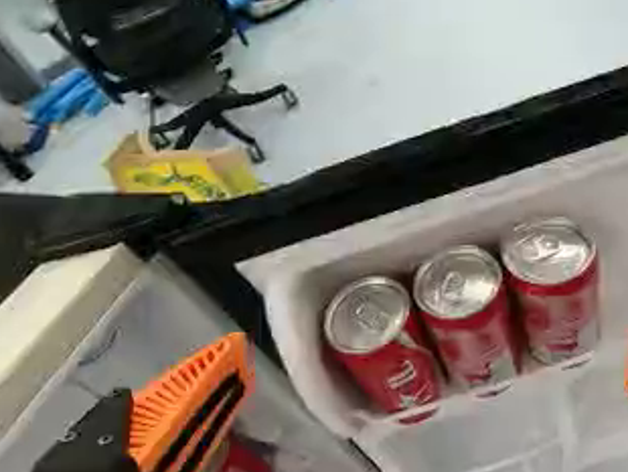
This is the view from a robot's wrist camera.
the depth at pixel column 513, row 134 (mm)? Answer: 239 mm.
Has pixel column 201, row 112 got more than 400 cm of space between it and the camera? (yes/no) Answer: No.
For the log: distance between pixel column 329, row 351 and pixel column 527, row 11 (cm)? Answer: 226.2 cm.
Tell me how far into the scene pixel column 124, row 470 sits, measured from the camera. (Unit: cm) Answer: 12.7 cm.
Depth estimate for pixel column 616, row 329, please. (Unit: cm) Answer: 31.5 cm.
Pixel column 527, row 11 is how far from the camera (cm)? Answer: 204.3 cm.
